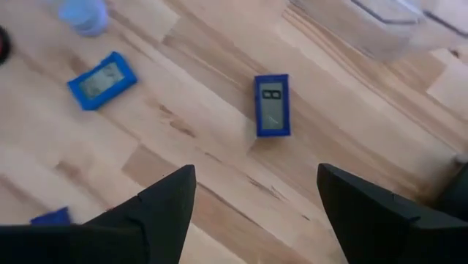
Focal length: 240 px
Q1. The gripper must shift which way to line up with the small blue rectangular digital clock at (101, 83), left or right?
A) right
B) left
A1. B) left

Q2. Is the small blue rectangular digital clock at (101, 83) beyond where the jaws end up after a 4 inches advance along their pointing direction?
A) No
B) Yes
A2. B) Yes

